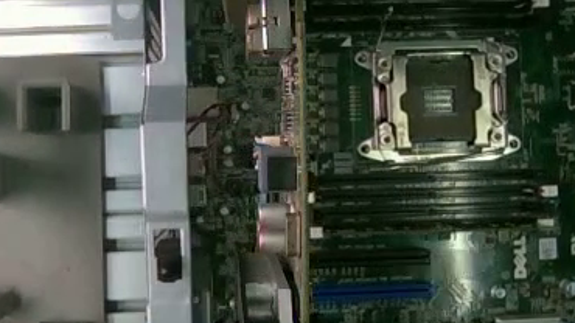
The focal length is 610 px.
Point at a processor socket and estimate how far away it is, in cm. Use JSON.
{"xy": [439, 90], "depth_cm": 37.8}
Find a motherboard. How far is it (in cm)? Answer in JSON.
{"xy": [463, 163], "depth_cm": 38.0}
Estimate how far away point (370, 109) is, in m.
0.378
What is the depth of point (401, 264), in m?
0.381
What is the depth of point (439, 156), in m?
0.379
